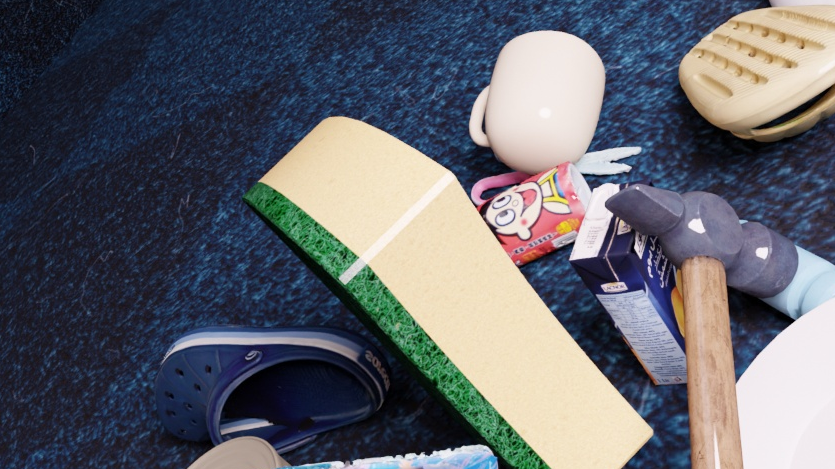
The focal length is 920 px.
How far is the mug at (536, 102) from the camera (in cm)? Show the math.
Endpoints: (537, 30), (536, 173)
Actual size ≈ 12.4 cm
Size in the image = √((537 − 536)² + (173 − 30)²) = 143 px
Depth = focal length × actual size ÷ size in the image = 920 × 12.4 ÷ 143 = 79.8 cm
